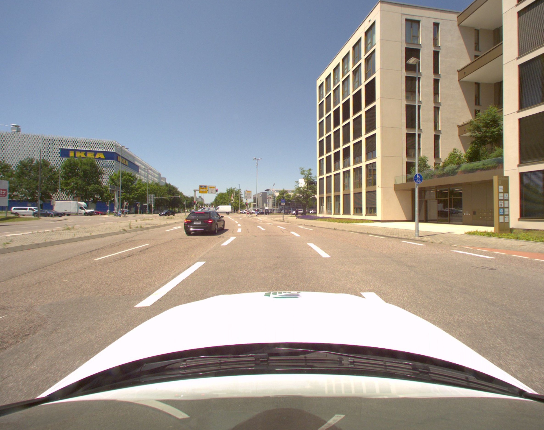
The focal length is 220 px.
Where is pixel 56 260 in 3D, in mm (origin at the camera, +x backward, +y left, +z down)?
(-7047, 6525, 1342)

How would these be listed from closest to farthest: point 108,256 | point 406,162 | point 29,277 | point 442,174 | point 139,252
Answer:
1. point 29,277
2. point 108,256
3. point 139,252
4. point 442,174
5. point 406,162

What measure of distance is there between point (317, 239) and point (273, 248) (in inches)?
126

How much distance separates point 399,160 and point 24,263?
1212 inches

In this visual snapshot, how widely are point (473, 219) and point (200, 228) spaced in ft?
78.8

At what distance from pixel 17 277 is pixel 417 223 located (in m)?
25.9

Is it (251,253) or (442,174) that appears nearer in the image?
(251,253)

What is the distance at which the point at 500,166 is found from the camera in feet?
56.1

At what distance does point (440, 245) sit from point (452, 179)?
14.8 meters

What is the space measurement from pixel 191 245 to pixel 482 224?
23.6 metres

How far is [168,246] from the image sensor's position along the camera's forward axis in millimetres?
9277

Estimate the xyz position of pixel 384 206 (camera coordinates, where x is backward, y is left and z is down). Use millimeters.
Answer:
(-26029, -13523, -1021)

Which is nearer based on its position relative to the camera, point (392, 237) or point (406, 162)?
point (392, 237)

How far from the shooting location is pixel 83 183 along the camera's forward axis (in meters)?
73.6

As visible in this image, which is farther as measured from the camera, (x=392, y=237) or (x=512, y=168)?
(x=512, y=168)

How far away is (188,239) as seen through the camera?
36.9 ft

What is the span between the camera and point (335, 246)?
8566mm

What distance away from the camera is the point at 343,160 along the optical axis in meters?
33.9

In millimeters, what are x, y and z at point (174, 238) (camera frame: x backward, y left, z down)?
(-11293, 4800, 1145)

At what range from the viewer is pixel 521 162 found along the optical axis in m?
13.9

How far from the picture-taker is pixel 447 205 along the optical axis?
2720cm

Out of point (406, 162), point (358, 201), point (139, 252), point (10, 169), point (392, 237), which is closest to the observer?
point (139, 252)

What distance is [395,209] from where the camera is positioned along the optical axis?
26166mm
